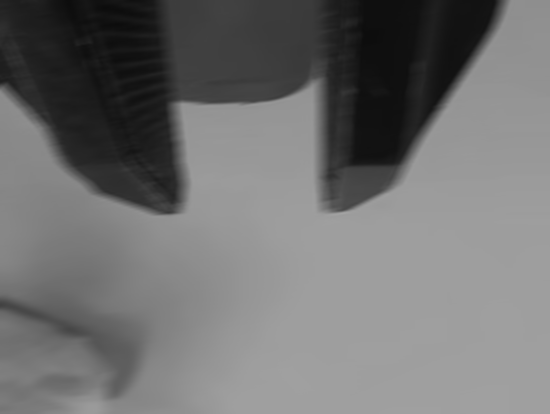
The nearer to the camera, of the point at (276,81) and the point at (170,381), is the point at (276,81).
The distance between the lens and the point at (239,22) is 0.14 m.
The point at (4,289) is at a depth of 0.25 m.
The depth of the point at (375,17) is 0.06 m.
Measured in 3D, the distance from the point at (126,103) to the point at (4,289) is 0.20 m.
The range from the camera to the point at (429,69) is 0.07 m.
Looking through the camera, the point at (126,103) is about 0.07 m away.
